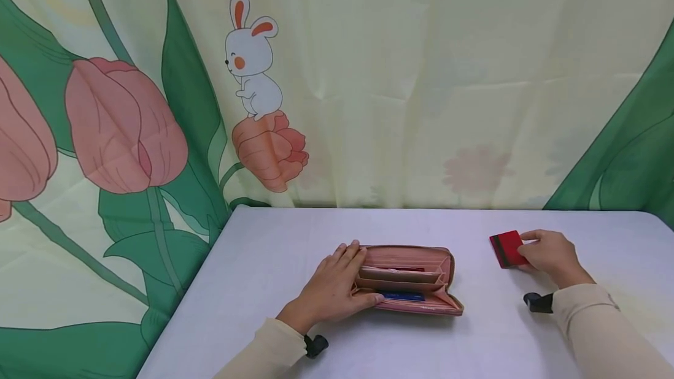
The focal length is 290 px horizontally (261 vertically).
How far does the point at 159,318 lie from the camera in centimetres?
53.7

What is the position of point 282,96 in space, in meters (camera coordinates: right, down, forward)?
(-0.120, -0.224, 0.627)

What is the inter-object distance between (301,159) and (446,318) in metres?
0.503

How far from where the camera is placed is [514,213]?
0.710 meters

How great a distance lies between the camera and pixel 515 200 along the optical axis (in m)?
0.734

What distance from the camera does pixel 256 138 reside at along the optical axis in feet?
2.170

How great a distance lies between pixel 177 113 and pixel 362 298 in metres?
0.564

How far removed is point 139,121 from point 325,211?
48.5 centimetres

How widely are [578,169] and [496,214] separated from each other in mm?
186

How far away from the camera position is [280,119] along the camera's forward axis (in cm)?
66.8

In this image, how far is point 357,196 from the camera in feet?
2.559

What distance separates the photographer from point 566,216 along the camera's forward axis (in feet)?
2.256

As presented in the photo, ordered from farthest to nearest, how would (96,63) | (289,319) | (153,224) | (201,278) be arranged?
(201,278)
(153,224)
(96,63)
(289,319)

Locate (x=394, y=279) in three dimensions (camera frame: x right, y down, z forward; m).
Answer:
(0.104, 0.182, 0.522)

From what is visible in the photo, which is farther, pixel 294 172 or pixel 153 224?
pixel 294 172

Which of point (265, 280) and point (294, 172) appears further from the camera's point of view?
point (294, 172)

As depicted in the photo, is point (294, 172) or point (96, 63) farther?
point (294, 172)

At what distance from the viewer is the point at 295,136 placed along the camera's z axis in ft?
2.295

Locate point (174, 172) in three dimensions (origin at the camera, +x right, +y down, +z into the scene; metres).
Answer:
(-0.356, -0.043, 0.609)

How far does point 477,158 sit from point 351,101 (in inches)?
12.47

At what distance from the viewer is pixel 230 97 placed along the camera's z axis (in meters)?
0.586

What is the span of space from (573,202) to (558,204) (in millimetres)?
27

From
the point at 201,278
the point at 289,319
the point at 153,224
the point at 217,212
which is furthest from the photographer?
the point at 217,212
